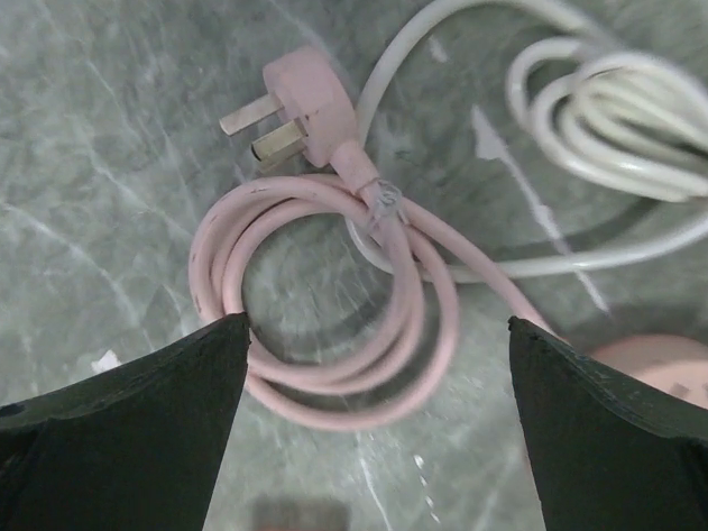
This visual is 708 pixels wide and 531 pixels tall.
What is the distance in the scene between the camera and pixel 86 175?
19.4 centimetres

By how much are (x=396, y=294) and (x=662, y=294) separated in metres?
0.111

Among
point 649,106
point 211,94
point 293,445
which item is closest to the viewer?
point 649,106

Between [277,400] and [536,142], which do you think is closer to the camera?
[536,142]

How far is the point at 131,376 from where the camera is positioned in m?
0.098

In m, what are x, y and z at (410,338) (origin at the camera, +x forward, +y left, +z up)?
(0.183, -0.022, -0.028)

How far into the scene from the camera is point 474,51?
174mm

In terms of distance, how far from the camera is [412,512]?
213 mm

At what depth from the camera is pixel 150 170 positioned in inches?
7.55

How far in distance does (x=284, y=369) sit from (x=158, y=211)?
3.10 inches

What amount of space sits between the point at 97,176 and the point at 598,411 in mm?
190

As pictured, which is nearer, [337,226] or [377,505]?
[337,226]

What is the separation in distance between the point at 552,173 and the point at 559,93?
3.1 cm

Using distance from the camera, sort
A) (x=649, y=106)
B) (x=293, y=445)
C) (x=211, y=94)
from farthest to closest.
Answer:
1. (x=293, y=445)
2. (x=211, y=94)
3. (x=649, y=106)

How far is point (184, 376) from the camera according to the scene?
0.107 meters

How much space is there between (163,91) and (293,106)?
0.201 feet

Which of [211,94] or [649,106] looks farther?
[211,94]

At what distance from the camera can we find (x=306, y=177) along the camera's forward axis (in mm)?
171

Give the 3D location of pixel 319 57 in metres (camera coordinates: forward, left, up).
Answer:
(0.157, 0.011, 0.067)

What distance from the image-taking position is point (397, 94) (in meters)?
0.180

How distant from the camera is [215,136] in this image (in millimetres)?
188

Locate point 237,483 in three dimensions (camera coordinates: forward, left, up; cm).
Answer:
(21.6, 5.1, -9.5)

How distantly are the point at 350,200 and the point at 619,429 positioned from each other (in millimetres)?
116
